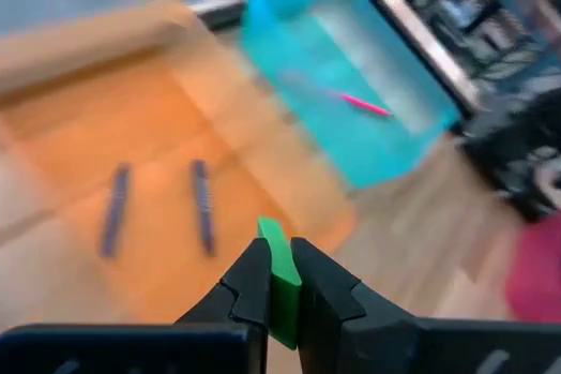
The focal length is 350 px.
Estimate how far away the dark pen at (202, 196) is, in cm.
32.4
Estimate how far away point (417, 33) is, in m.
0.643
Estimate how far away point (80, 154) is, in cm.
28.2
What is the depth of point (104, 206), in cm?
27.5
